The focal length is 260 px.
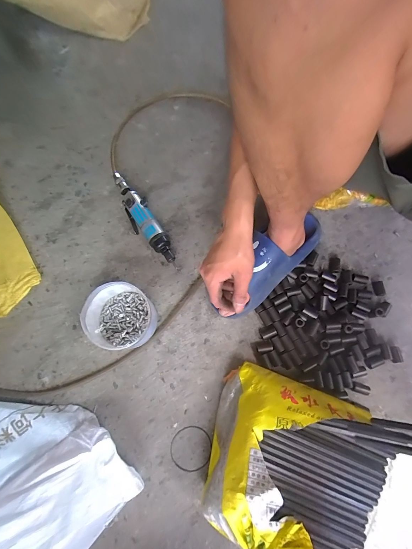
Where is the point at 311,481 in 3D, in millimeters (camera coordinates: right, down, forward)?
(160, 315, 372)

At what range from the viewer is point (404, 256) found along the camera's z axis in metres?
0.566

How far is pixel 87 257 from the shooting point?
0.553 m

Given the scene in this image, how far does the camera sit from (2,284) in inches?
20.26

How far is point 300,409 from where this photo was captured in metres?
0.380

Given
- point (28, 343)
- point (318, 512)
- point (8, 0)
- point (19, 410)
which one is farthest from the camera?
point (8, 0)

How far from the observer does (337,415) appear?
38.3cm

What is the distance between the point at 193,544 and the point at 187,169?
733 millimetres

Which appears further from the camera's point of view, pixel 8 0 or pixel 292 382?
pixel 8 0

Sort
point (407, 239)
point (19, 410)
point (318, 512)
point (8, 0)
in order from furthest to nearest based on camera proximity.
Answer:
1. point (8, 0)
2. point (407, 239)
3. point (19, 410)
4. point (318, 512)

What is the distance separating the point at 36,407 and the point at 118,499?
0.216 metres

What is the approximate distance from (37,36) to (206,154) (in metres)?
0.612

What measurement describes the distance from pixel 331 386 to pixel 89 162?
717 millimetres

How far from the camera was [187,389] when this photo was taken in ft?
1.559

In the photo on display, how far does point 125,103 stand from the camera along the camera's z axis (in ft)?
2.219

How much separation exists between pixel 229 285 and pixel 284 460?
28.6cm

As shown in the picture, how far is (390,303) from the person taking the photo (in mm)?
513

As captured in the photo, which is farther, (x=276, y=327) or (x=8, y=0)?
(x=8, y=0)

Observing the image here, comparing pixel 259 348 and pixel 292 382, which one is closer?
pixel 292 382

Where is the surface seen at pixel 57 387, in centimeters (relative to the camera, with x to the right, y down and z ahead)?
(-28.2, 21.6, 47.7)

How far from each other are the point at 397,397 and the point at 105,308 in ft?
1.938

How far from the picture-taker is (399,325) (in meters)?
0.515

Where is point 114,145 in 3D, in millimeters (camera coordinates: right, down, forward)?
(-221, -313, 637)
